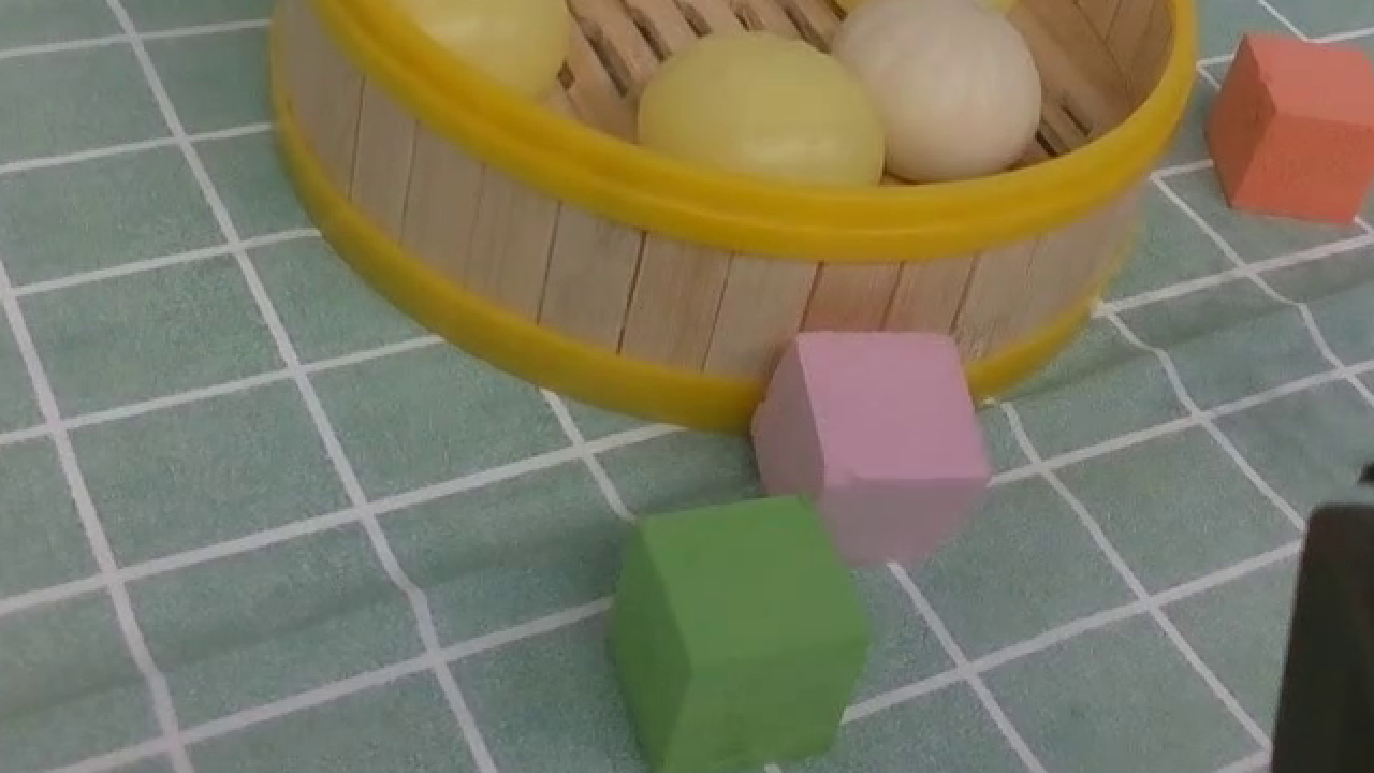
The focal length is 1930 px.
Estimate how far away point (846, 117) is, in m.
0.420
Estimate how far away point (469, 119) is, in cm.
38.4
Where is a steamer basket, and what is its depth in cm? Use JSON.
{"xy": [617, 269], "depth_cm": 38.9}
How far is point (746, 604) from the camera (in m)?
0.337
